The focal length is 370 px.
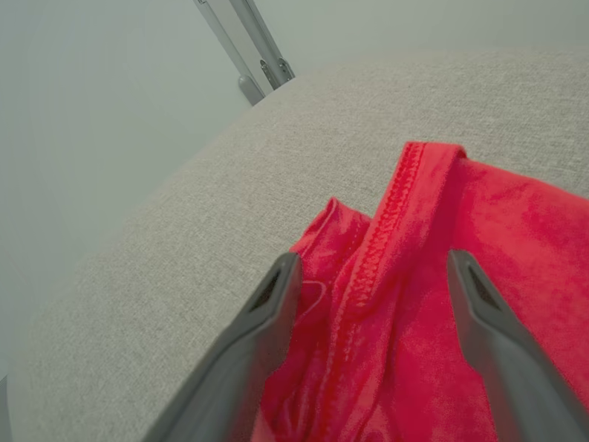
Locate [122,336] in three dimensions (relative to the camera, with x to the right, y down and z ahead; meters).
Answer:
(-0.126, 0.086, 0.292)

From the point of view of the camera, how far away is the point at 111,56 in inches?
32.86

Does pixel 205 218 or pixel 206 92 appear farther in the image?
pixel 206 92

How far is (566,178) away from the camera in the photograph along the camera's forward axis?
0.570 feet

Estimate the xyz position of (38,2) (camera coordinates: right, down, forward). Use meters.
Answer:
(-0.422, -0.362, 0.674)

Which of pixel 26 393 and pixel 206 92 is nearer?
pixel 26 393

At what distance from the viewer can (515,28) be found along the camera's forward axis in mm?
535

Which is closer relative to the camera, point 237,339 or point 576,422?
point 576,422

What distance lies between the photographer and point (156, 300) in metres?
0.304

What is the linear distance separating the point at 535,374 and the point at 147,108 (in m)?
0.962

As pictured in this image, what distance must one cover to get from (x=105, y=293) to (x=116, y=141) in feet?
2.006

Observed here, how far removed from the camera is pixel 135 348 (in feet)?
0.903

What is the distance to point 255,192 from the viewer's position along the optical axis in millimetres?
350

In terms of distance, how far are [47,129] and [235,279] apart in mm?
646

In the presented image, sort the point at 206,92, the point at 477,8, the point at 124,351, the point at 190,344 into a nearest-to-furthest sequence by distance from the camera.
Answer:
1. the point at 190,344
2. the point at 124,351
3. the point at 477,8
4. the point at 206,92

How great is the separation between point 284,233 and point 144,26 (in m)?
0.792

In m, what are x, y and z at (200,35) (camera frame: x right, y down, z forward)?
(-0.221, -0.448, 0.940)

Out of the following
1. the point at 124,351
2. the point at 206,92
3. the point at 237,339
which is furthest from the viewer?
the point at 206,92

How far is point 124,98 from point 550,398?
95.3 cm

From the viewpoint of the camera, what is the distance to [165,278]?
322 mm

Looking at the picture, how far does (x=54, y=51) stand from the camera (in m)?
0.718

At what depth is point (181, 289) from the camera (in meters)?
0.298
